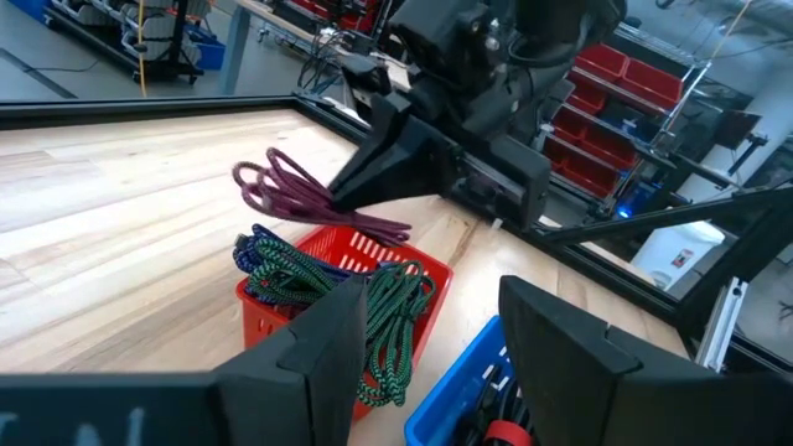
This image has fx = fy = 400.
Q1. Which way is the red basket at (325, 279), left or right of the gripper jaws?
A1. Left.

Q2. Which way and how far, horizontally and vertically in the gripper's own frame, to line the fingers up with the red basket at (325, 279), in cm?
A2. 5.2 cm to the left, 4.9 cm down.

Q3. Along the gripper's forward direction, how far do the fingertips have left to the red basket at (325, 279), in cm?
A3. ~10.4 cm.

